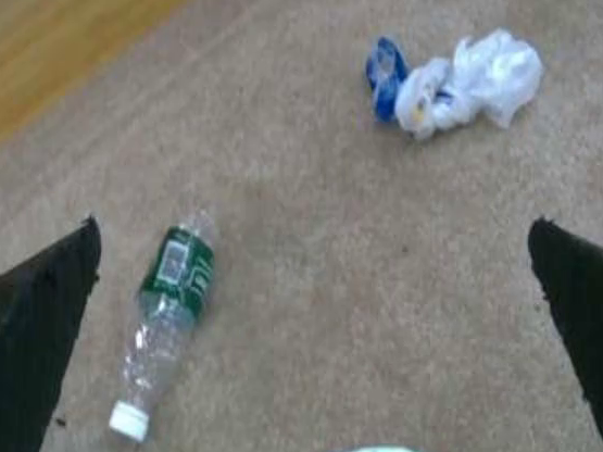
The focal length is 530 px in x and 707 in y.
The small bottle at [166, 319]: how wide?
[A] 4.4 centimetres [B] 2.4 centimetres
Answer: A
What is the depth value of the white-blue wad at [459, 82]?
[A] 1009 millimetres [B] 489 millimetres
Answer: B
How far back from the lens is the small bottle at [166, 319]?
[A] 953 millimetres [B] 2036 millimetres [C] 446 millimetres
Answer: C
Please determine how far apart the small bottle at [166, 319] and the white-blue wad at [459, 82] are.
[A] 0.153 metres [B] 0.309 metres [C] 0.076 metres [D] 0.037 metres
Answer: B
